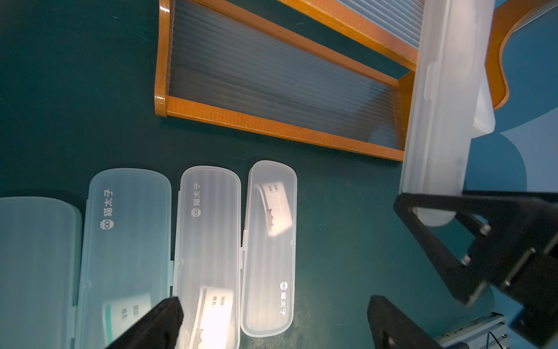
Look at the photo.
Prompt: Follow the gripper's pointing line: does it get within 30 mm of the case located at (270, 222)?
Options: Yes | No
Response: No

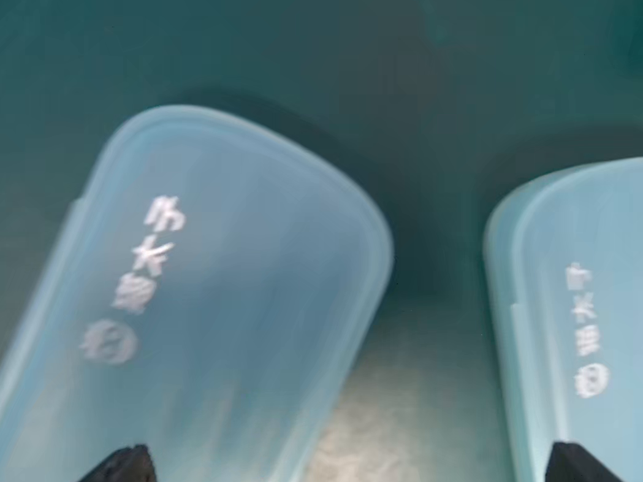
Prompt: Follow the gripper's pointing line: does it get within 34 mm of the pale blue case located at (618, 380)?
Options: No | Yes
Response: No

